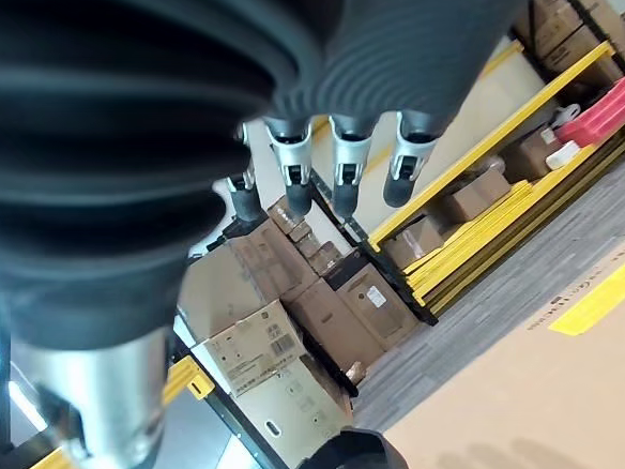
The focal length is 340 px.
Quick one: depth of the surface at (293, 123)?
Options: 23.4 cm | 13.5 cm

13.5 cm

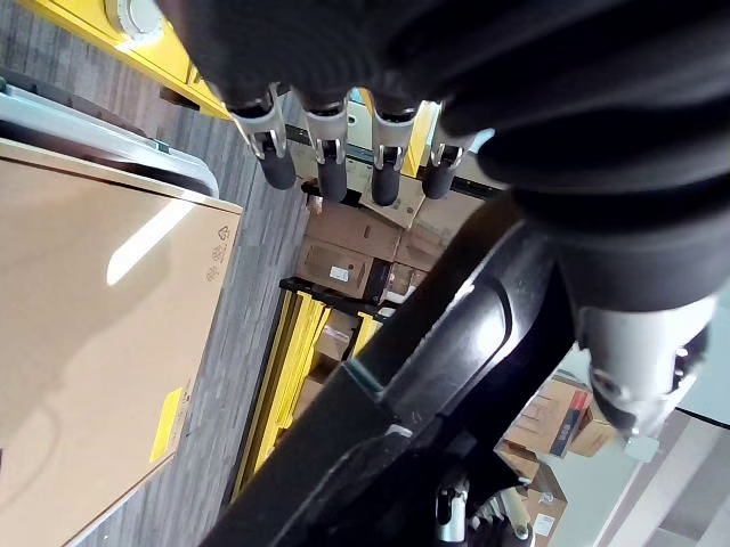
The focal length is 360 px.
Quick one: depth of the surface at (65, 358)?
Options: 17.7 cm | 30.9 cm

30.9 cm

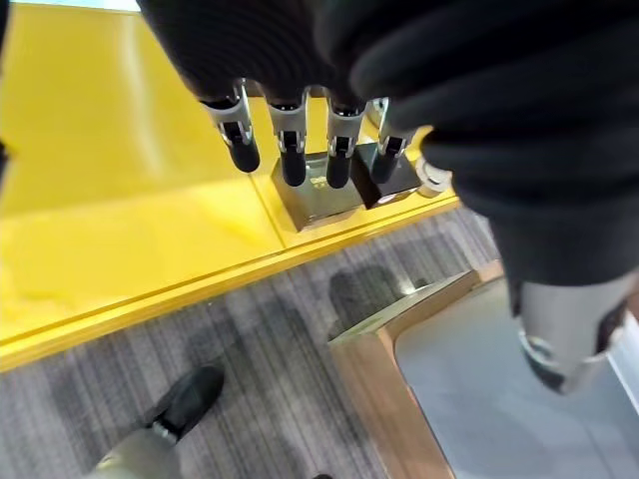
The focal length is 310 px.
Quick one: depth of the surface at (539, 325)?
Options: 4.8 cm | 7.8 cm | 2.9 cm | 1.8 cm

7.8 cm

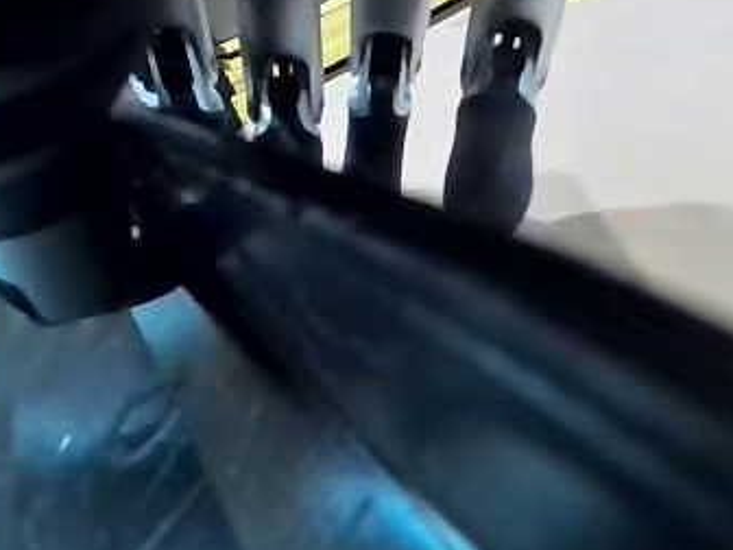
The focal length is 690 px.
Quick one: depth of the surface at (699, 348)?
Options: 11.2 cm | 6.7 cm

6.7 cm

